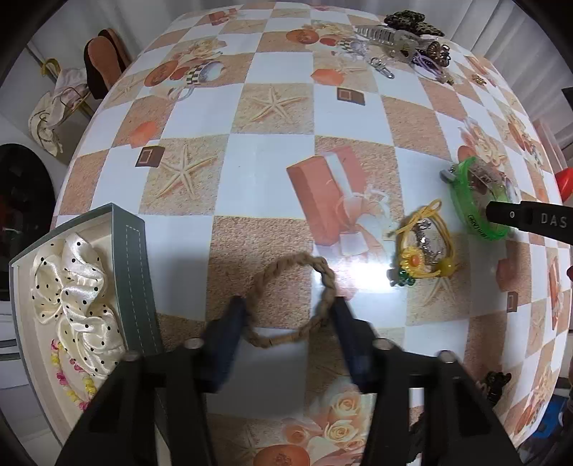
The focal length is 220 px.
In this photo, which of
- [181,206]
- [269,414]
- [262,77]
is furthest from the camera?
[262,77]

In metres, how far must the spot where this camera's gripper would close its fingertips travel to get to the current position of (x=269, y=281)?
0.018

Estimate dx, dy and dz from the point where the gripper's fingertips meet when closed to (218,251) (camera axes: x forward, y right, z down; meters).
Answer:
(0.000, -0.043, -0.030)

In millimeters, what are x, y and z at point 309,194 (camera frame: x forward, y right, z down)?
(139, 13, -32)

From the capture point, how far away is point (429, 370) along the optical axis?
6.1cm

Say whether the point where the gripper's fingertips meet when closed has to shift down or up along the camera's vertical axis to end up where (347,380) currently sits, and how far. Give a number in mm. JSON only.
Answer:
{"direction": "down", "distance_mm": 50}

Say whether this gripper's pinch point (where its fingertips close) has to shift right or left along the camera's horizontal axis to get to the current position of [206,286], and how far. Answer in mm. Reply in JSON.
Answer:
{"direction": "left", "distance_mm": 50}

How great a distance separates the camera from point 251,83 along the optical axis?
0.525ft

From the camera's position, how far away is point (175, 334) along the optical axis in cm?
12.0

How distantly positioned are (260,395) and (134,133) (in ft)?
0.769

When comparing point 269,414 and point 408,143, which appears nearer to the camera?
point 269,414

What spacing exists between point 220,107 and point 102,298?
17.5cm

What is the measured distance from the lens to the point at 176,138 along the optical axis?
147 millimetres

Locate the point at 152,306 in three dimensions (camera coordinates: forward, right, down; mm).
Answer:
(120, -88, 40)

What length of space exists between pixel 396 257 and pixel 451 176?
0.295 ft

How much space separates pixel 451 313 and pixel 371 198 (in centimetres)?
10.4

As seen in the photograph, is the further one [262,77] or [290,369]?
[262,77]

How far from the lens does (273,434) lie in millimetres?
107

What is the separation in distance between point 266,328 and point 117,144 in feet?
0.681

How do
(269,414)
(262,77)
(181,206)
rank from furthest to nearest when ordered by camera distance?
1. (262,77)
2. (181,206)
3. (269,414)

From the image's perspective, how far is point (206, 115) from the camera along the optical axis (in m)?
0.151

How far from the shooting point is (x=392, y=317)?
4.89 inches

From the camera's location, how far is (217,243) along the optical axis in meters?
0.131

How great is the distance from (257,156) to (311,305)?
0.105m

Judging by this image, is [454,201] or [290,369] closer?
[290,369]

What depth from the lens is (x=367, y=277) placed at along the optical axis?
129 millimetres

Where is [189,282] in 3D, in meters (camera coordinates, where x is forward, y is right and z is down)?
(0.127, -0.062, 0.023)
